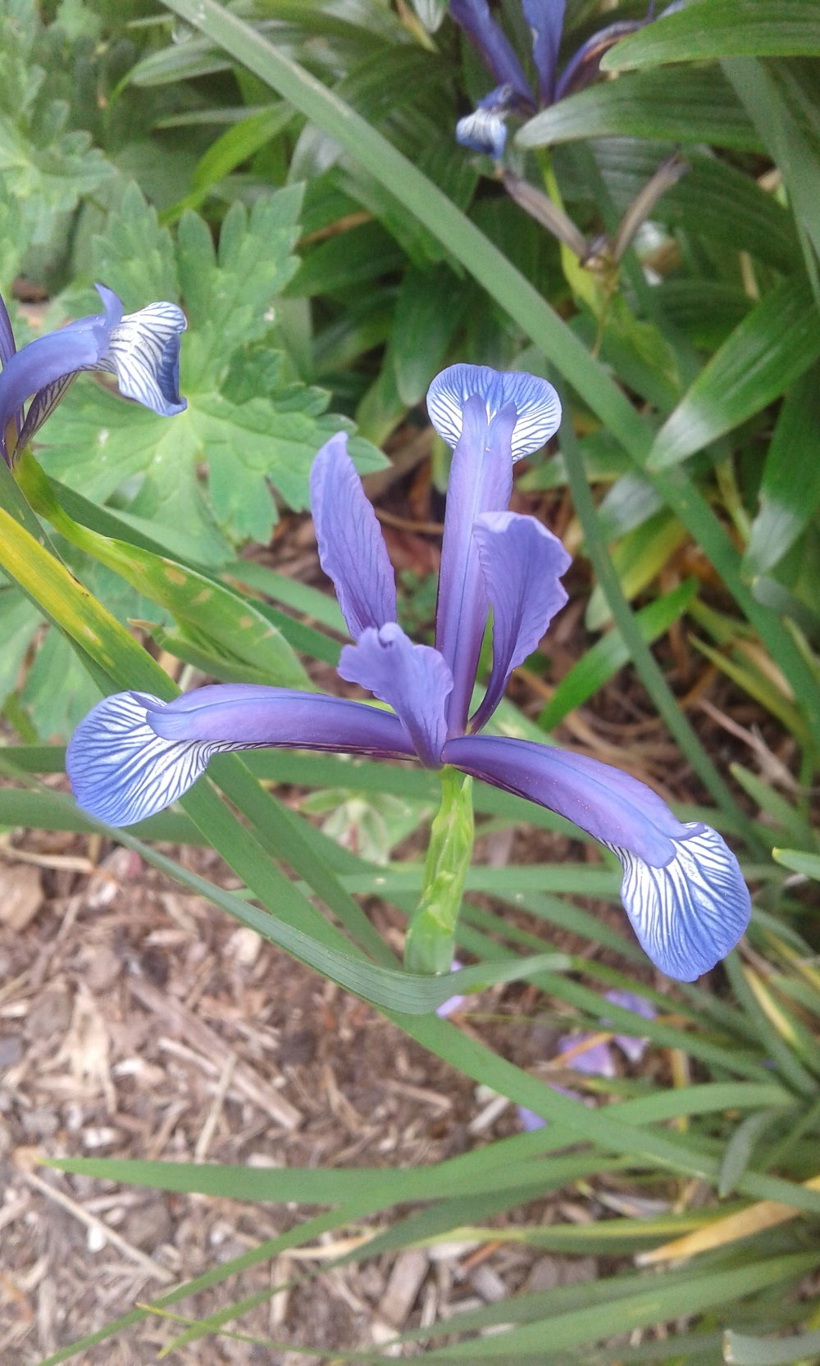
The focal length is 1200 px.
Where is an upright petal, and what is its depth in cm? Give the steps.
Position in the image: (477, 490)
Endpoints: (450, 734), (496, 371)
Span in pixels = sqrt((496 - 450)**2 + (734 - 371)**2) = 366 px
Actual span ~ 4.5 cm
Distance = focal length * actual span / span in pixels = 1200 * 4.5 / 366 = 14.8 cm
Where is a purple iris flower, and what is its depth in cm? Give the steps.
Position in the image: (434, 682)
Endpoints: (106, 698), (740, 873)
Span in pixels = sqrt((740 - 106)**2 + (873 - 698)**2) = 658 px
Actual span ~ 7.3 cm
Distance = focal length * actual span / span in pixels = 1200 * 7.3 / 658 = 13.3 cm
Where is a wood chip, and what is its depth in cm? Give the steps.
Position in the image: (216, 1052)
Endpoints: (131, 978), (298, 1124)
Span in pixels = sqrt((298 - 131)**2 + (1124 - 978)**2) = 222 px
Actual span ~ 5.0 cm
Distance = focal length * actual span / span in pixels = 1200 * 5.0 / 222 = 27.0 cm
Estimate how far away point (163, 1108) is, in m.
0.266
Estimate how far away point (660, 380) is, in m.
0.223
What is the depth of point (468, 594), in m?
0.147
